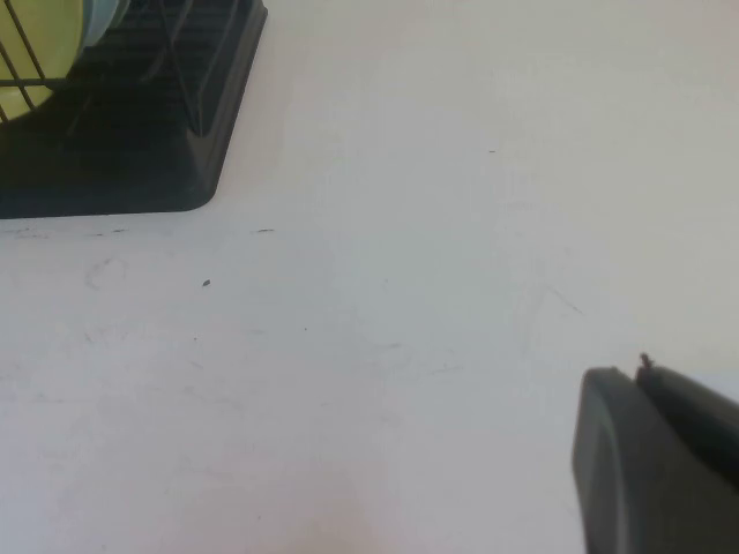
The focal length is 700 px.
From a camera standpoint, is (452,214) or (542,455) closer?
(542,455)

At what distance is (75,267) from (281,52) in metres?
0.266

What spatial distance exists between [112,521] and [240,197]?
20.1 cm

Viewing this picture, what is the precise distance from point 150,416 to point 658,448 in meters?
0.235

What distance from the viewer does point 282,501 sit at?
249 mm

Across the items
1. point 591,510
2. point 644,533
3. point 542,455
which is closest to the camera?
point 644,533

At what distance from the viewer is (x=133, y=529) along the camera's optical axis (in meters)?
0.246

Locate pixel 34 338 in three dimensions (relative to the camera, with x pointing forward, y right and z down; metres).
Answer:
(0.322, -0.149, 0.025)

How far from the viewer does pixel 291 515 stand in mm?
245

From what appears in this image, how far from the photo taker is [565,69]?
48.6 centimetres

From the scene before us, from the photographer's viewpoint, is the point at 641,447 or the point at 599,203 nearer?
the point at 641,447

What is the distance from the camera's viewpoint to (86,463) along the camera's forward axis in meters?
0.268

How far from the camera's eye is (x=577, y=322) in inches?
11.99

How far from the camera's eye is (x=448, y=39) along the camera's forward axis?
0.539m

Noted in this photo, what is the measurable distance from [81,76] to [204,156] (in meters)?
0.100

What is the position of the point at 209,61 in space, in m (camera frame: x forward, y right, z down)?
(0.458, -0.098, -0.146)

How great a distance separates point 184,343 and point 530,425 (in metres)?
0.154

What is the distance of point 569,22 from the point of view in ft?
1.789

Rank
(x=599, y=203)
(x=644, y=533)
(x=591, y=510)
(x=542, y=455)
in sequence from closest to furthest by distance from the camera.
(x=644, y=533)
(x=591, y=510)
(x=542, y=455)
(x=599, y=203)

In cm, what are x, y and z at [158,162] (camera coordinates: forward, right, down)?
(38.1, -11.0, -6.7)

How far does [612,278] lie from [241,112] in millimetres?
273

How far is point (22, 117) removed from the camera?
40.2 centimetres

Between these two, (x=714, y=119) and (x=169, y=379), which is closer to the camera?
(x=169, y=379)
